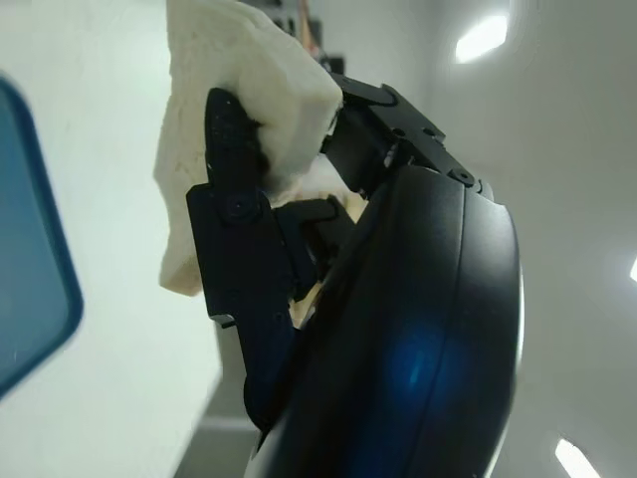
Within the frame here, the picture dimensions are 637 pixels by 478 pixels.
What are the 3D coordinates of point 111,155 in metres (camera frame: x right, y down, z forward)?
(-0.234, -0.093, 0.356)

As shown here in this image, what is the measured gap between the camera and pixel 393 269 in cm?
6.0

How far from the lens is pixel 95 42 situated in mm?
316

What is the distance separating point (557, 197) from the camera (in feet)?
7.922

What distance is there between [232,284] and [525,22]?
3.618 m

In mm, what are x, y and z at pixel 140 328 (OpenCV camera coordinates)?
(-237, 134, 424)

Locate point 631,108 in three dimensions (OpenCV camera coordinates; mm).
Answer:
(2039, -791, 1794)

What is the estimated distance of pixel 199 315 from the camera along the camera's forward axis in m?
0.631

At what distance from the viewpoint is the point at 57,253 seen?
291 millimetres

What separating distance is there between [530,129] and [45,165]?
3323mm

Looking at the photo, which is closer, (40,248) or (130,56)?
(40,248)

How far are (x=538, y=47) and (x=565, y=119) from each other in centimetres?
68.2

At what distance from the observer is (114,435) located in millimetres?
372

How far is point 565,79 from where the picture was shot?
7.316 ft

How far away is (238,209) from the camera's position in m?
0.079

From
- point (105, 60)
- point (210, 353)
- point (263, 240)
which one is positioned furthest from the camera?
point (210, 353)

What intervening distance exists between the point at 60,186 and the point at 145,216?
144 millimetres

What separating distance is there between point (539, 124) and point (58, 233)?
3.267 meters

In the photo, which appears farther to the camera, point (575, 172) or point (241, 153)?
point (575, 172)

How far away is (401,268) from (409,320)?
1.0 centimetres

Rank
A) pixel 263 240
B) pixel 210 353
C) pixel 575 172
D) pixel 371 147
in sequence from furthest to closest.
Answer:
pixel 575 172 → pixel 210 353 → pixel 371 147 → pixel 263 240

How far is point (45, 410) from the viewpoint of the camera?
0.272 meters

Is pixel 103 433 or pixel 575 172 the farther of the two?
pixel 575 172
